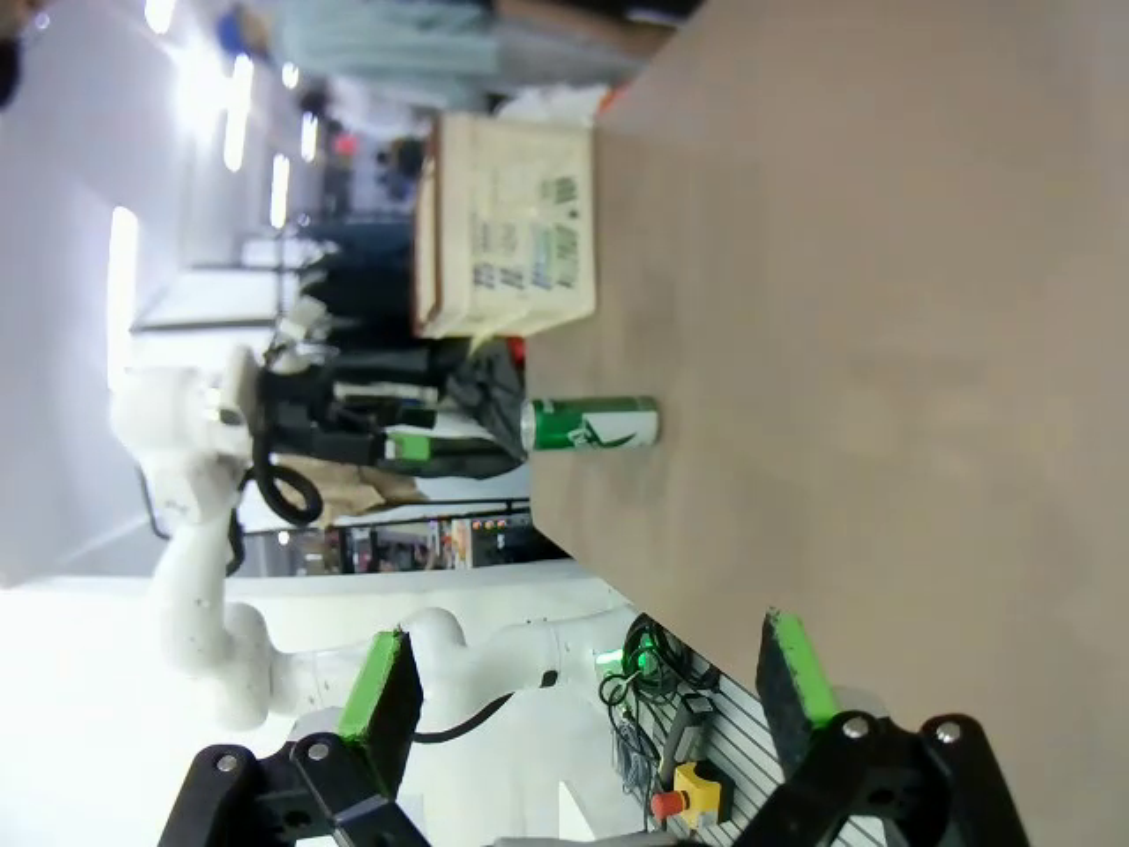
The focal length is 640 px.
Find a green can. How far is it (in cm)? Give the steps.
Position in the image: (586, 422)
Edge pixels: (521, 423), (657, 423)
Size in the image = 657 - 521 = 136 px
Real size ≈ 13.7 cm
Depth = focal length × real size / size in the image = 640 × 13.7 / 136 = 64.5 cm
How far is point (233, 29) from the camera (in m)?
1.444
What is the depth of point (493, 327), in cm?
94.7
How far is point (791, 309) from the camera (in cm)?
43.3
